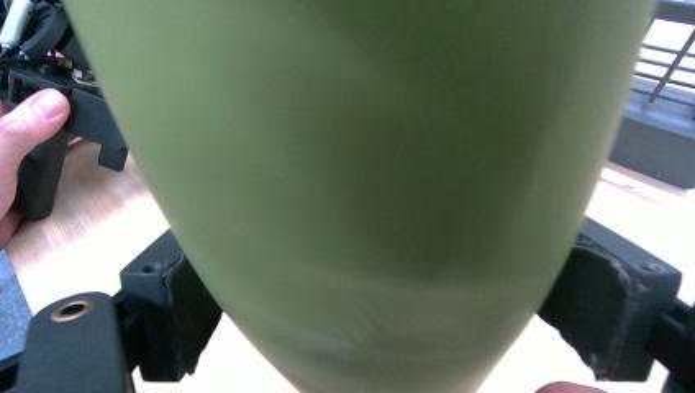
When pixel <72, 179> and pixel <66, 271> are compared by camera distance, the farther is pixel <72, 179>.
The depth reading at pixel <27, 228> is 27.3 centimetres.
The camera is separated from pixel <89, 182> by 30.1 centimetres.
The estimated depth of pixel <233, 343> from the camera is 19.7 centimetres.
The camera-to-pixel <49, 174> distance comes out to 26.3 centimetres.
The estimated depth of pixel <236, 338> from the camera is 19.9 centimetres.
